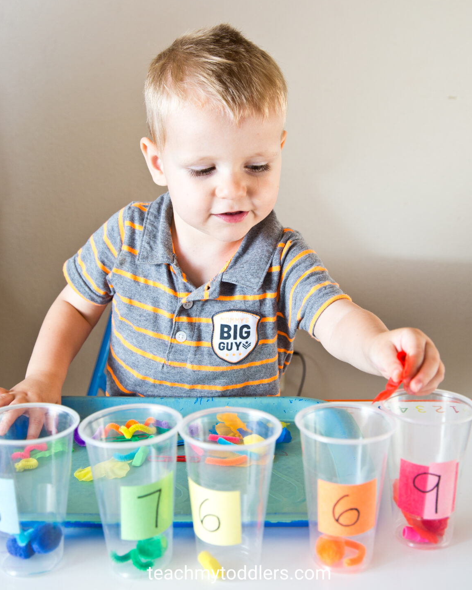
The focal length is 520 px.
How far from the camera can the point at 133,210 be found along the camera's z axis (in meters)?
0.89

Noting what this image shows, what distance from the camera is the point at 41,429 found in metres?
0.53

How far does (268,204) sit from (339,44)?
0.70 m

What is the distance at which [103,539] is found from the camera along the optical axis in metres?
0.50

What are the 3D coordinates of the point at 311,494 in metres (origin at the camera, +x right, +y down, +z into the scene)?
(0.07, 0.18, 0.47)

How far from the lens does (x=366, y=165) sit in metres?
1.29

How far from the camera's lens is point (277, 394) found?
2.95 feet

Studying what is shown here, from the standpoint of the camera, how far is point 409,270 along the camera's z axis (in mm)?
1355

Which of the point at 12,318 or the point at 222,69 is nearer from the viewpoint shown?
the point at 222,69

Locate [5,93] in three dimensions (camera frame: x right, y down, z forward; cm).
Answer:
(-54, -48, 124)

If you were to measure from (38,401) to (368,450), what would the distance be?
0.42 meters

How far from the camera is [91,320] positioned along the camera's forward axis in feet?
3.10

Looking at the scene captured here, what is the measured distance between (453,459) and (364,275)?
3.00 ft

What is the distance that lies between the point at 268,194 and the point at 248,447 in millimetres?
396

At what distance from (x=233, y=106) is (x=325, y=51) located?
691 mm

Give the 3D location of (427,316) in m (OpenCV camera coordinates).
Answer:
(0.51, 0.06, 1.38)

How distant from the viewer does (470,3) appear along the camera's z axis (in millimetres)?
1171

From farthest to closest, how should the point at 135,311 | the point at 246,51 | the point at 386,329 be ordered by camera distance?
the point at 135,311, the point at 246,51, the point at 386,329

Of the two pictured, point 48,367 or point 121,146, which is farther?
point 121,146

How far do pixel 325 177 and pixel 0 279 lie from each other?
0.87m

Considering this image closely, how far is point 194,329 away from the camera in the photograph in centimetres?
83

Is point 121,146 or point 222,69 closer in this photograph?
point 222,69

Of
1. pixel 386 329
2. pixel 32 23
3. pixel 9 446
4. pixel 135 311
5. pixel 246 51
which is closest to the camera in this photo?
pixel 9 446
